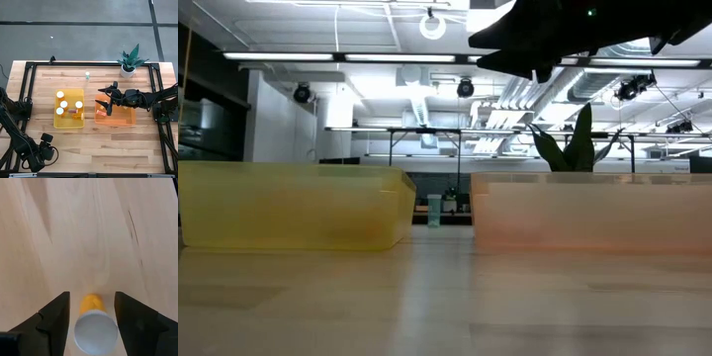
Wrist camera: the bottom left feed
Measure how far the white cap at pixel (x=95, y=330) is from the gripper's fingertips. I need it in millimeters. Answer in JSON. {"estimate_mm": 20}
